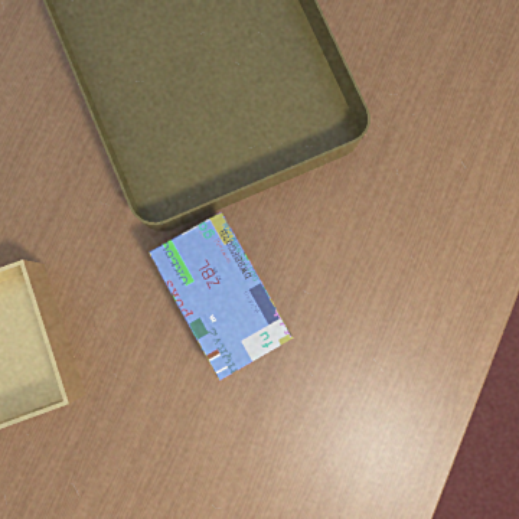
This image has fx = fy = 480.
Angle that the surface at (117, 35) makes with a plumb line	90 degrees
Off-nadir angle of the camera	6 degrees
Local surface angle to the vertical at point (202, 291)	90 degrees
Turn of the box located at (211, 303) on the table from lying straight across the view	60 degrees
